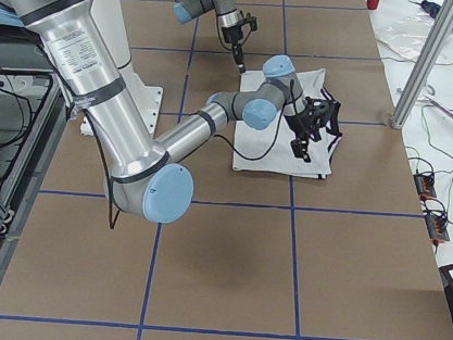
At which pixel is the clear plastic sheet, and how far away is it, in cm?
(406, 33), 197.1 cm
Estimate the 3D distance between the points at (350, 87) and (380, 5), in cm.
87.6
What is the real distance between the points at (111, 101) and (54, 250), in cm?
63.0
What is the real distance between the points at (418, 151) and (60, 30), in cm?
133.2
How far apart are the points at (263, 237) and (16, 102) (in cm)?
215.8
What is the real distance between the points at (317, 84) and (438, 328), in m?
0.96
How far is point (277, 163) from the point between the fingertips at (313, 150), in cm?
13.7
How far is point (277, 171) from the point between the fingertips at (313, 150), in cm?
13.9
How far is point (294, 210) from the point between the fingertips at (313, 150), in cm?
19.2
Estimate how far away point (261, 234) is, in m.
1.19
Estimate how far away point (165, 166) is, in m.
0.75
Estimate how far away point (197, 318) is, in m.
1.03
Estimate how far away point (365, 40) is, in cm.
177.3
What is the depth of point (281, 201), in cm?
125.7
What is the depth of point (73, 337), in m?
1.01
